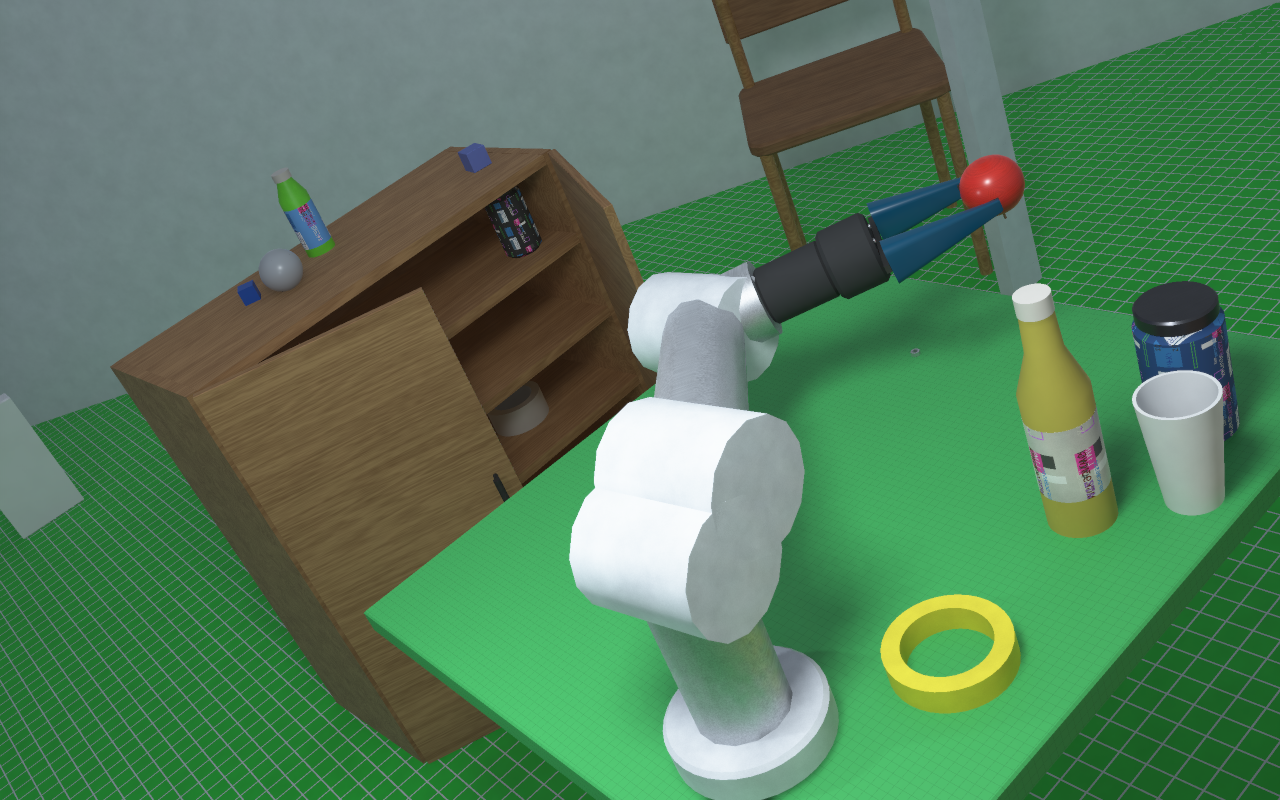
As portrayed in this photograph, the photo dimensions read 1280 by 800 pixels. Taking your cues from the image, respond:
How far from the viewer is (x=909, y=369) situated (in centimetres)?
139.4

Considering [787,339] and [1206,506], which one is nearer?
[1206,506]

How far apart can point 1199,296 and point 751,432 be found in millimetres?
452

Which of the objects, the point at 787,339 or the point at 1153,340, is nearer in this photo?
the point at 1153,340

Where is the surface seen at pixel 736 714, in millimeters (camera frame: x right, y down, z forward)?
(74, 241, 961)

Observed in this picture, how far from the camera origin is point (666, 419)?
92.3 cm

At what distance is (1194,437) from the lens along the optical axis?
1005 mm

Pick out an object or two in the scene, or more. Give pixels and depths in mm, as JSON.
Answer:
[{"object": "bottle", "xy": [1061, 423], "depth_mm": 1021}]

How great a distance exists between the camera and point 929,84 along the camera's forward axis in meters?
2.568

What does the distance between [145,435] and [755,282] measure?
2.962 meters

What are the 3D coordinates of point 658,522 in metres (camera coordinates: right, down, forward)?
(0.013, 0.086, 0.885)

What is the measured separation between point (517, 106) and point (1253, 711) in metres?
2.588

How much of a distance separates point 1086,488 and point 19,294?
12.124 feet

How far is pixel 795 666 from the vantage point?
3.371 feet

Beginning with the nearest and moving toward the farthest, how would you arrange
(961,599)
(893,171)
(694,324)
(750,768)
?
(750,768), (961,599), (694,324), (893,171)

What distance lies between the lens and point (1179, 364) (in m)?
1.070

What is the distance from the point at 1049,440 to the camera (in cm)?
103.5

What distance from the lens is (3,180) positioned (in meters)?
3.717
